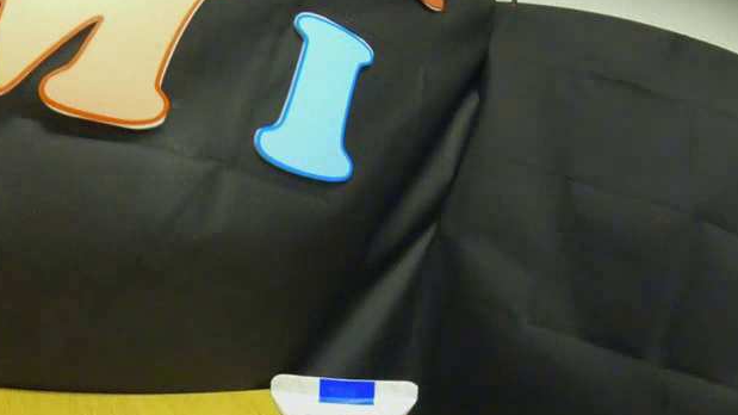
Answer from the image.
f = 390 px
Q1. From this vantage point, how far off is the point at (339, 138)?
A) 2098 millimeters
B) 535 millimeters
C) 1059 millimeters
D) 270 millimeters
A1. B

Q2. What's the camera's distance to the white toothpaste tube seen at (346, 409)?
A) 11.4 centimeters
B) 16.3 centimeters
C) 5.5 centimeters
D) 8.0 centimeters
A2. A

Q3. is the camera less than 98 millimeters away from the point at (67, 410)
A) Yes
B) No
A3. B

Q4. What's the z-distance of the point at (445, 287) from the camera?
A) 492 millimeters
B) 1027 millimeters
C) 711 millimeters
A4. C

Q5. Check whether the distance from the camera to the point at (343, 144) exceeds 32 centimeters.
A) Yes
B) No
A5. A

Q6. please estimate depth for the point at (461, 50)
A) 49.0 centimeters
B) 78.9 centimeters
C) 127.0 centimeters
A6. B

